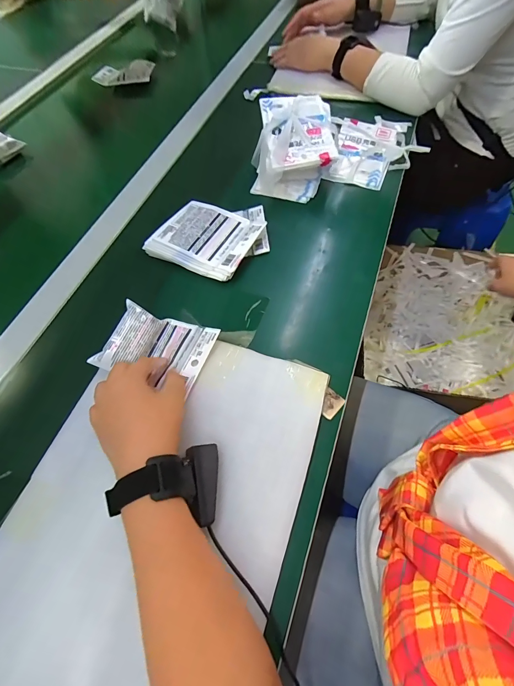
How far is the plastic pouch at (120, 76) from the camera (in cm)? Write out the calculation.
Opposite edges: (92, 76), (153, 70)
Real size ≈ 14.9 cm
Size in the image = √((153 − 92)² + (76 − 70)²) = 61 px
Focal length ≈ 330 px
Distance = focal length × real size / size in the image = 330 × 14.9 / 61 = 80.6 cm
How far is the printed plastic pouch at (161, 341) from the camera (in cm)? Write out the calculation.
Opposite edges: (87, 362), (219, 330)
Real size ≈ 16.1 cm
Size in the image = √((219 − 87)² + (362 − 330)²) = 136 px
Distance = focal length × real size / size in the image = 330 × 16.1 / 136 = 39.1 cm
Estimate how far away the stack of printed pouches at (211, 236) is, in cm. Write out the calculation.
Opposite edges: (142, 248), (265, 223)
Real size ≈ 18.8 cm
Size in the image = √((265 − 142)² + (248 − 223)²) = 126 px
Distance = focal length × real size / size in the image = 330 × 18.8 / 126 = 49.2 cm
